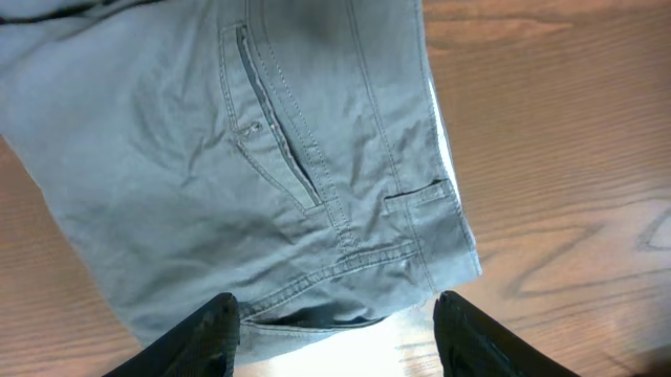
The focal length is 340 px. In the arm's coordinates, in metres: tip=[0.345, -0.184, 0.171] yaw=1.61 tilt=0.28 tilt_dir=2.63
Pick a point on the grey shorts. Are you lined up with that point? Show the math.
Grey shorts: pixel (222, 125)
Where the gripper would land: (303, 187)
Offset right in the image ≈ -0.056 m
Offset up in the image ≈ 0.045 m
Image right, in the arm's axes = (cos(yaw), sin(yaw)) = (cos(1.61), sin(1.61)) = (-0.039, 0.999)
Image up, in the arm's axes = (-sin(yaw), cos(yaw)) = (-0.999, -0.039)
Move = offset right * image right + offset up * image up = -0.056 * (-0.039, 0.999) + 0.045 * (-0.999, -0.039) = (-0.043, -0.058) m
Target = tip + move = (0.345, -0.184) + (-0.043, -0.058) = (0.302, -0.242) m
Distance to move = sqrt((-0.043)^2 + (-0.058)^2) = 0.072 m
Lined up (within 0.02 m)? 0.072 >= 0.02, so no
